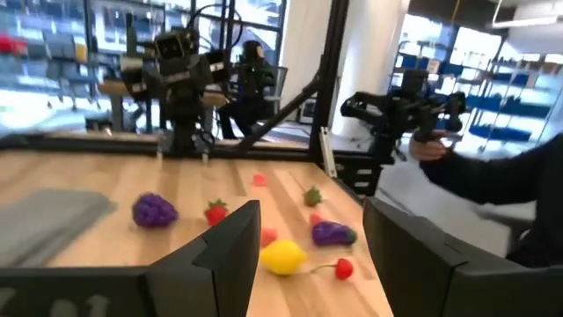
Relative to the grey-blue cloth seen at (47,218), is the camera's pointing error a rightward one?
yes

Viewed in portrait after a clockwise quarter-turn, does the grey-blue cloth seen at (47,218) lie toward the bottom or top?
top

